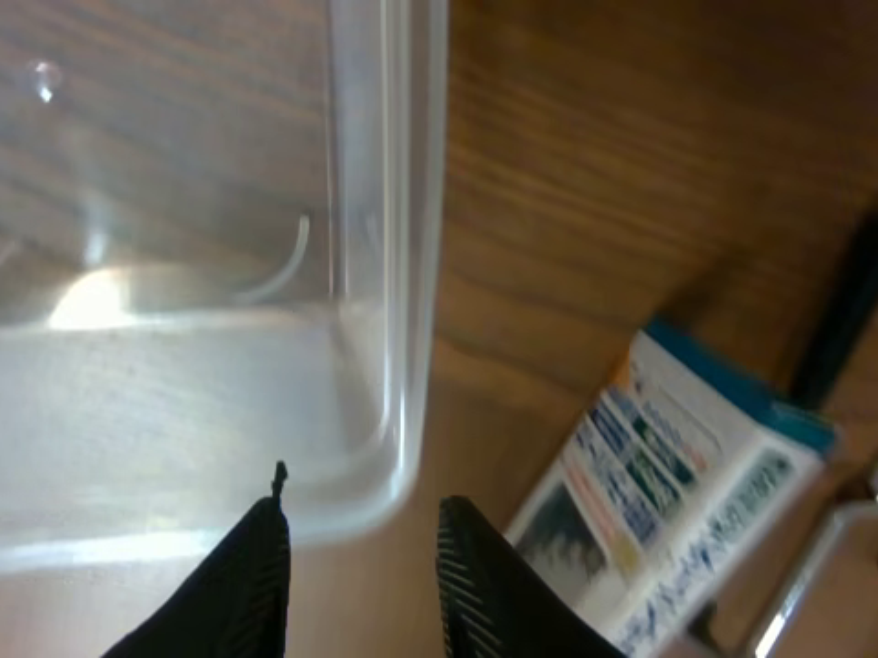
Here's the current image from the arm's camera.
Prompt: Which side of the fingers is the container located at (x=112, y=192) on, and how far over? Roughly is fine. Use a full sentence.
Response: The side-to-side move that centers the gripper on the container is 81 millimeters to the left.

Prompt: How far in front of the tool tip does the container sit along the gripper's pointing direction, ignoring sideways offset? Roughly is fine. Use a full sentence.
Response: Along where the gripper points, the separation between its tips and the container is 120 millimeters.

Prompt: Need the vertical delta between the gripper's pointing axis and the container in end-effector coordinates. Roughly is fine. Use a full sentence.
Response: Aligning the fingers with the container, as seen in the wrist camera, takes a vertical move of 31 millimeters up.

